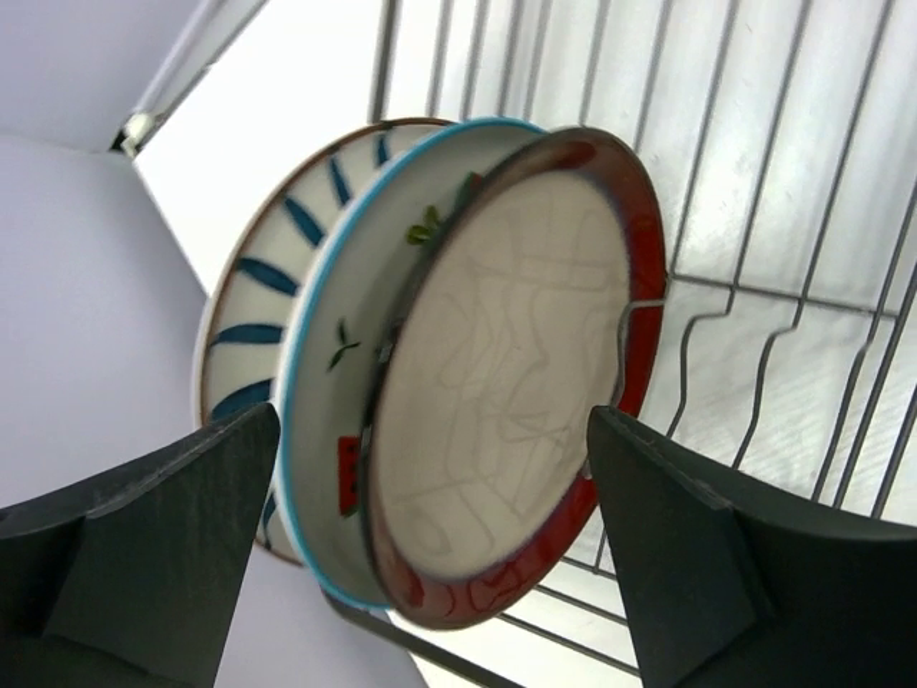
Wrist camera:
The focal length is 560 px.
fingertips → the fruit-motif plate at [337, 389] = 2.0 inches
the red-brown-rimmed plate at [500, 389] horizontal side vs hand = right
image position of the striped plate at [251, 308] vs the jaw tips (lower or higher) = higher
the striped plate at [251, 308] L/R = left
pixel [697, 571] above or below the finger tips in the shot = below
